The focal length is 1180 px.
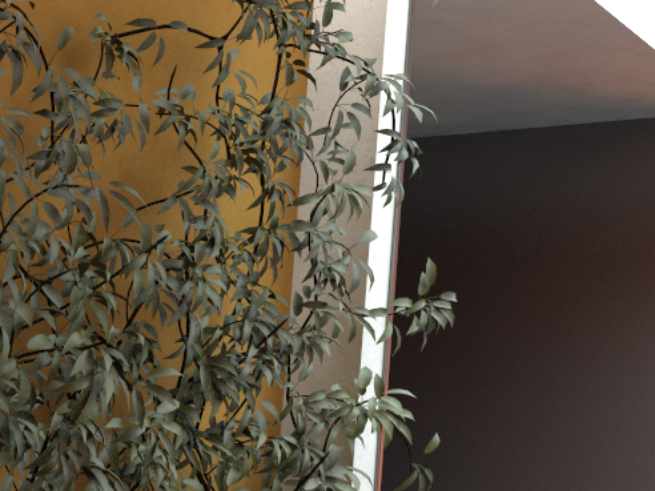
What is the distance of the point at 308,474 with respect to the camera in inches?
108

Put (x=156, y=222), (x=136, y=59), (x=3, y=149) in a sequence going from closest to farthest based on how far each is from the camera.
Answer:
(x=3, y=149) < (x=136, y=59) < (x=156, y=222)

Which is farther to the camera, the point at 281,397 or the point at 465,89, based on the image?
the point at 465,89

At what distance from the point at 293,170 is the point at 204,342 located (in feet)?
2.04

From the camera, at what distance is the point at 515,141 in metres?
6.65

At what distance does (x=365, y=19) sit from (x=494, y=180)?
340 centimetres

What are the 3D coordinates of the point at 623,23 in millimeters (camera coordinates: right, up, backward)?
(1153, 865, -4849)

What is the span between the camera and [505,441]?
640 centimetres

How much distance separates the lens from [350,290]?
3024 mm

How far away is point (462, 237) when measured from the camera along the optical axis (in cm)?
674

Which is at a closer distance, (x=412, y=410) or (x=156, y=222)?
(x=156, y=222)

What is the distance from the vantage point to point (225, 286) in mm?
2643

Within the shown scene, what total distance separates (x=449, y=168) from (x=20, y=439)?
4984mm

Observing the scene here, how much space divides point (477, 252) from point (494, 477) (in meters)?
1.24

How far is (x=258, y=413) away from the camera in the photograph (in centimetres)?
285

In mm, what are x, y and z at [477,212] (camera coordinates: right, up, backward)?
(826, 179, -6713)

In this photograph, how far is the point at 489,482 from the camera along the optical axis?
6.42m

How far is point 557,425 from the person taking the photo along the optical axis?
6.26 m

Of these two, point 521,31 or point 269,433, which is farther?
point 521,31

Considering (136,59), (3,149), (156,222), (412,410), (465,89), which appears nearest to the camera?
(3,149)

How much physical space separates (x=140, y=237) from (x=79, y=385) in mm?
659

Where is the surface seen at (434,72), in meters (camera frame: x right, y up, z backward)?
(0.49, 0.80, -5.66)

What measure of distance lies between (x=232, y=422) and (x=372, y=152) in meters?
0.93
